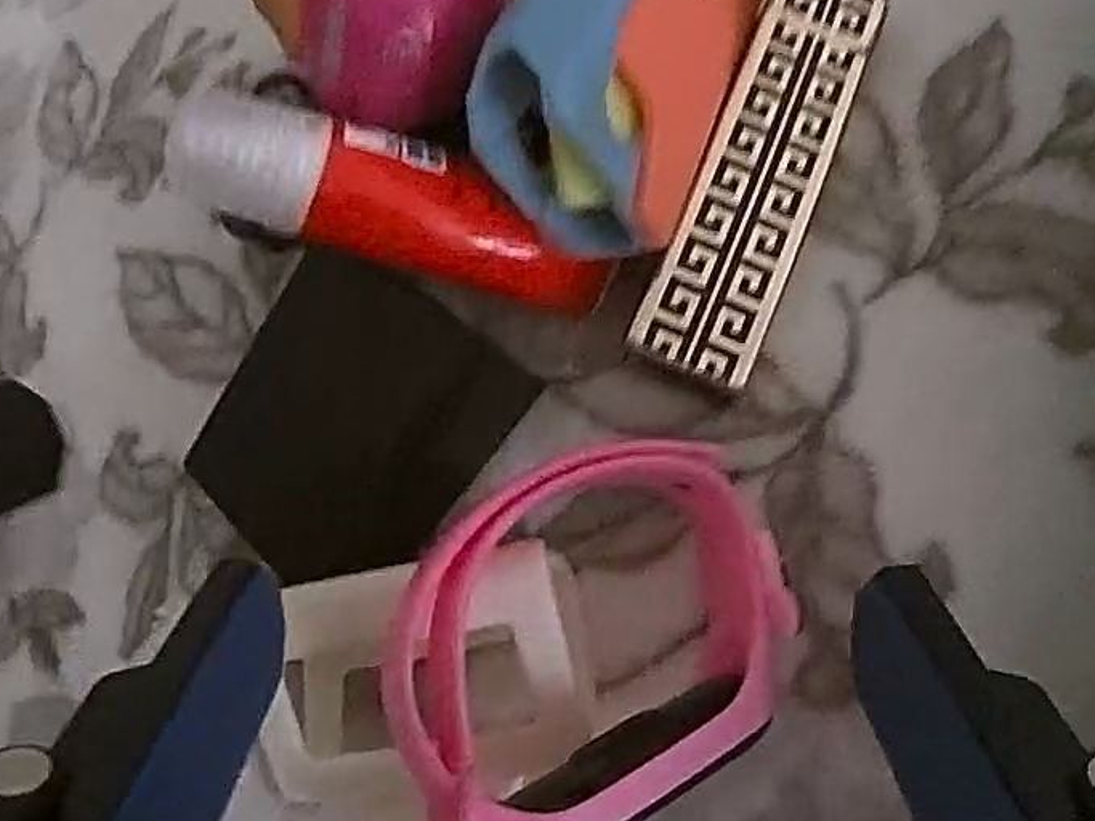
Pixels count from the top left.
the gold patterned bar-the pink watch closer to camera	The pink watch
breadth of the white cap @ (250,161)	2 cm
